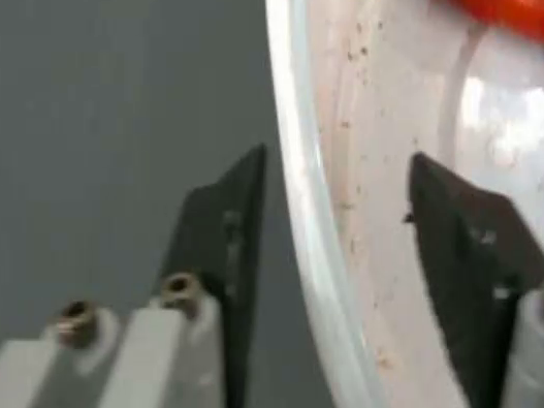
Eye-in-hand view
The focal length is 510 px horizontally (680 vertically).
What's the spatial distance between pixel (45, 100) and pixel (225, 23)? In centimeters, please.
6.2cm
I'd like the distance from the camera to pixel (149, 139). In centimeters, please.
16.3cm
Which is more close to camera, pixel (460, 77) or pixel (8, 302)?
pixel (8, 302)
please estimate depth for pixel (45, 100)
In centimeters, please.
16.3cm
